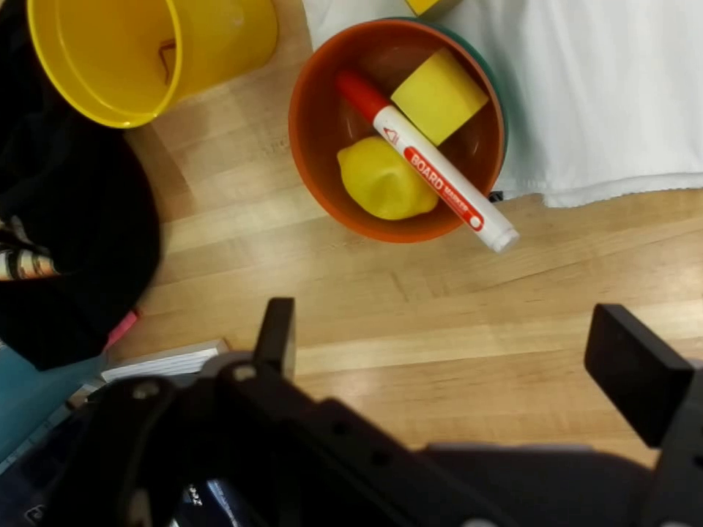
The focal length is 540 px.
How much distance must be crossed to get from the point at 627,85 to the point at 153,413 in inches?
11.56

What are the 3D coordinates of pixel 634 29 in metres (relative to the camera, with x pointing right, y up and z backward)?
(0.147, 0.122, -0.280)

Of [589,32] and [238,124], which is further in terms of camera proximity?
[238,124]

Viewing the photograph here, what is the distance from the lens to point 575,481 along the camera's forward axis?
0.088 metres

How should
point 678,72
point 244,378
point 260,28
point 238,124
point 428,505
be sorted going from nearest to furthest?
1. point 428,505
2. point 244,378
3. point 678,72
4. point 260,28
5. point 238,124

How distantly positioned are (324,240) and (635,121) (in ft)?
0.701

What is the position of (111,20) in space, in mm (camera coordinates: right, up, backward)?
(-131, 133, -293)

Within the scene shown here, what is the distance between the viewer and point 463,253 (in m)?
0.369

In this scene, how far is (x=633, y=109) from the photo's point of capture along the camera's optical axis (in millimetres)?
293

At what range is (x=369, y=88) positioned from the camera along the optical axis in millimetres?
300

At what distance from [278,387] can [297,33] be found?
29.3 cm

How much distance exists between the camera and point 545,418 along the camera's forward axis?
0.403 metres

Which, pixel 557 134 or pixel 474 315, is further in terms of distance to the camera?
pixel 474 315

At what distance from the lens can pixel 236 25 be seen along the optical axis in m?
0.293

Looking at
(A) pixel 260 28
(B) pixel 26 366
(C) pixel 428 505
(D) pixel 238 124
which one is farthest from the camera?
(B) pixel 26 366

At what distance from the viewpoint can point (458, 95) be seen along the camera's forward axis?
0.880 feet

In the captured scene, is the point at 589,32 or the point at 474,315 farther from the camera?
the point at 474,315

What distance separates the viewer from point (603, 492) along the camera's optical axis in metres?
0.085

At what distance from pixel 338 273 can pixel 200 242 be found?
12.2 centimetres

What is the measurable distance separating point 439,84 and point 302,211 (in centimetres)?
15.9

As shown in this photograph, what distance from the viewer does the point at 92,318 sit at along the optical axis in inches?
18.88

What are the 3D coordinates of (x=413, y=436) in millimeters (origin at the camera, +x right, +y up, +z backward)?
(52, -146, -452)

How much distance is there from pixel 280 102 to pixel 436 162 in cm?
14.2
